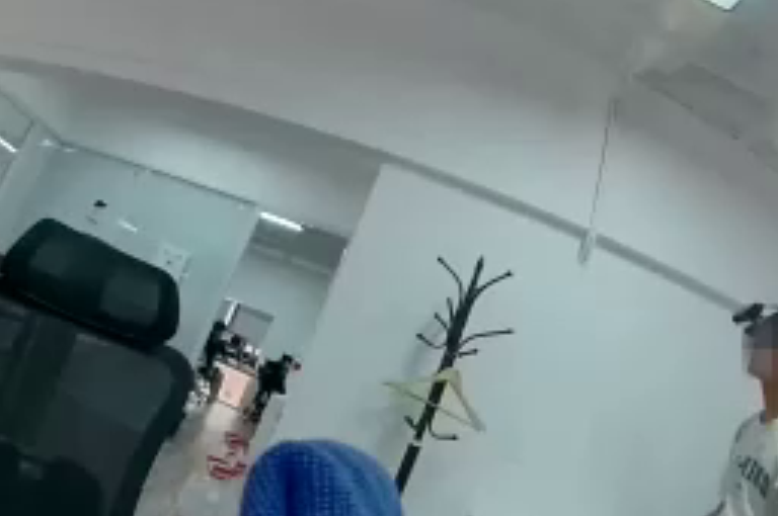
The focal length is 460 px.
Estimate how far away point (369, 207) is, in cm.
206.3
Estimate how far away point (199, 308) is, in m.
4.058
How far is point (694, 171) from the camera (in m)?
1.935
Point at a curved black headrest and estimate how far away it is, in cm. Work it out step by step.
Location: (62, 271)
Opposite edges: (13, 247), (179, 323)
Apparent size = √((179 − 13)² + (323 − 247)²) = 183 px
Real size ≈ 34.6 cm
Distance = focal length × real size / apparent size = 460 × 34.6 / 183 = 87.0 cm
